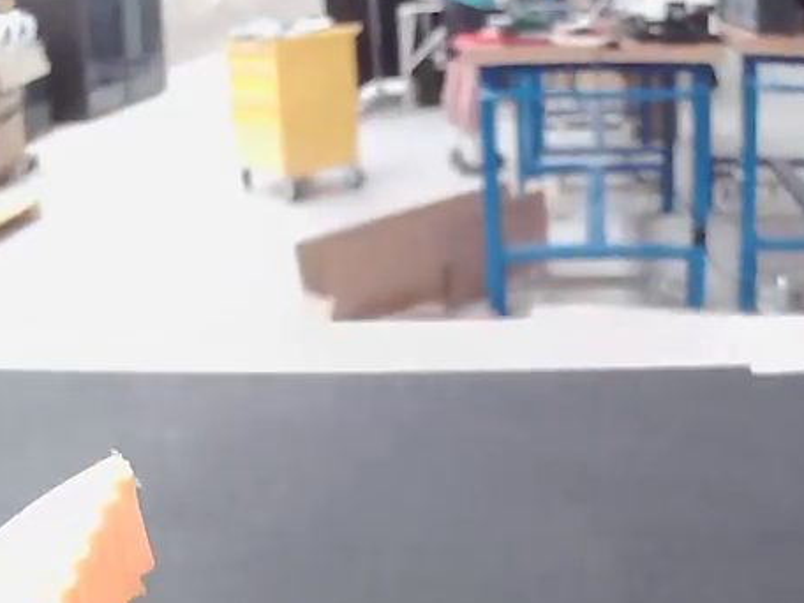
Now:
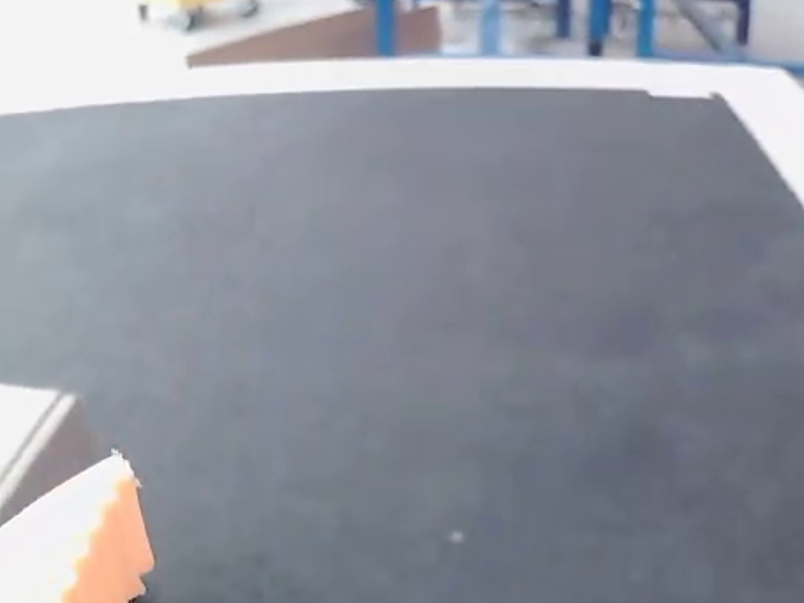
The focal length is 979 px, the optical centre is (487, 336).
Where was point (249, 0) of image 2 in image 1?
[355, 171]
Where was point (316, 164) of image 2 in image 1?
[440, 464]
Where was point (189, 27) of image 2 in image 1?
[295, 197]
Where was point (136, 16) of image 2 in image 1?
[239, 182]
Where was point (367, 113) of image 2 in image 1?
[486, 397]
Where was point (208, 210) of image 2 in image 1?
[342, 517]
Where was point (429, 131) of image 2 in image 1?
[545, 423]
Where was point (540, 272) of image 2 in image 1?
[647, 601]
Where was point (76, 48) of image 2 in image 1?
[180, 212]
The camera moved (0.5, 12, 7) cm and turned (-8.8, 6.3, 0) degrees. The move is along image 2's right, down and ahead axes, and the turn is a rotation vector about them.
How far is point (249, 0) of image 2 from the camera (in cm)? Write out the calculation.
Same point in image 1: (355, 171)
Lens distortion: too large to triangulate
Estimated depth ≈ 467.8 cm
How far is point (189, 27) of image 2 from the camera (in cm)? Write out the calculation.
Same point in image 1: (295, 197)
Lens distortion: too large to triangulate
Estimated depth ≈ 437.4 cm
